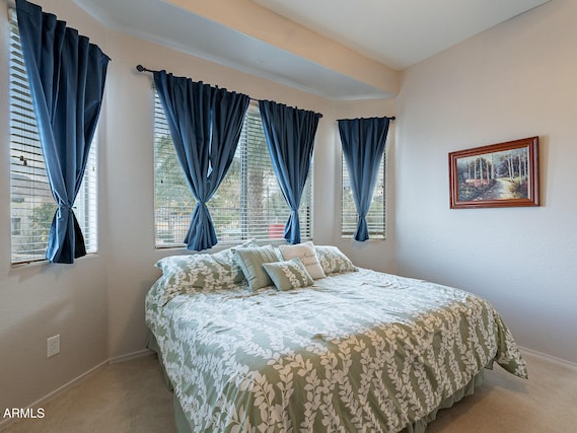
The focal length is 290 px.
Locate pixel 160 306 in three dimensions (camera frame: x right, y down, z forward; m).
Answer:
(-0.89, 0.64, 2.04)

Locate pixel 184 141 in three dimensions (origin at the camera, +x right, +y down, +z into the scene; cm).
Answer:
(-94, -68, 263)

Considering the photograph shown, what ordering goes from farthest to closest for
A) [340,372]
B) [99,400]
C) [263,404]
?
1. [99,400]
2. [340,372]
3. [263,404]

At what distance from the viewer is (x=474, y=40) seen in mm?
2851

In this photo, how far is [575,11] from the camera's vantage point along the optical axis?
87.8 inches

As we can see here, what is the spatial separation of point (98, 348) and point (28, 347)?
561 millimetres

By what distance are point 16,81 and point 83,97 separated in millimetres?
348

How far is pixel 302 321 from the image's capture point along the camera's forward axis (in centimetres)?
153

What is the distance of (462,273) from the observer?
9.80 ft

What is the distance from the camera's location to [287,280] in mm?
2261

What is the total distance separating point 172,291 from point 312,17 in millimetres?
2650

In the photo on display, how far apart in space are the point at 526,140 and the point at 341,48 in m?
1.99

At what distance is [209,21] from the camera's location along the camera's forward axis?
228cm

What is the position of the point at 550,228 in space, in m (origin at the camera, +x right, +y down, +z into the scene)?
(2.23, 0.10, 2.37)

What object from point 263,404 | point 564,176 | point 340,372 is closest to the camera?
point 263,404

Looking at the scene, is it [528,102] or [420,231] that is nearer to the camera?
[528,102]

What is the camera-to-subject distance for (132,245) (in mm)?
2502

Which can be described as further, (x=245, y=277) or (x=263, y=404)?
(x=245, y=277)

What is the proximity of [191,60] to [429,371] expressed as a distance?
3.12m

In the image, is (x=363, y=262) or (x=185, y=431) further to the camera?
(x=363, y=262)

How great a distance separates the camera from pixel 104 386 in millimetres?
2078

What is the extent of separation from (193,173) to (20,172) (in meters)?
1.15

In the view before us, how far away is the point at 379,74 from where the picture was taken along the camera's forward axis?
3.39 metres
